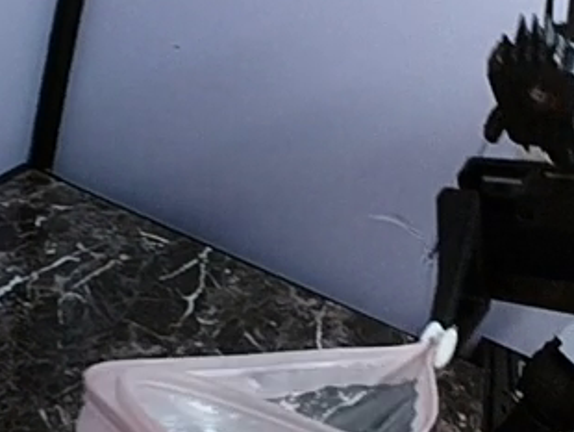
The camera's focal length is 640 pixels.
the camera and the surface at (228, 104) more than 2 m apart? No
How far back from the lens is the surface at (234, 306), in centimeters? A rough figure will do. 76 cm
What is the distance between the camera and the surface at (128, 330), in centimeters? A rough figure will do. 65 cm
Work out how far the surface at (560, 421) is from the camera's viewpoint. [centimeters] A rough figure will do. 60 cm
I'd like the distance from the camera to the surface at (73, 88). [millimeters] 904 mm
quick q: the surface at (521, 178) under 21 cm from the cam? No
